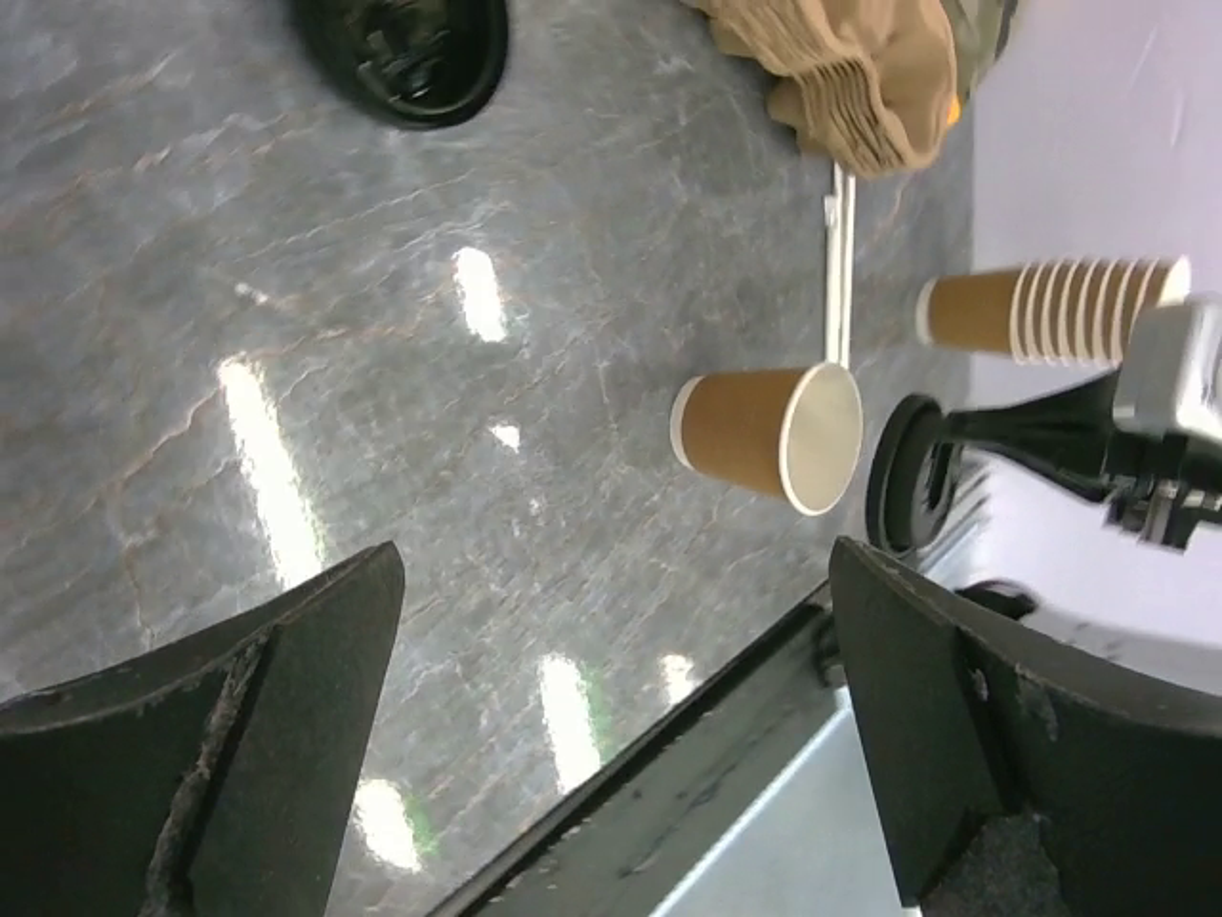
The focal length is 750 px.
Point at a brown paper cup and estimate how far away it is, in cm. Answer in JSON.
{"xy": [770, 430], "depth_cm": 40.6}
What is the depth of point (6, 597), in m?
0.243
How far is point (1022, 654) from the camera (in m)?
0.088
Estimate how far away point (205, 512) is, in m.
0.283
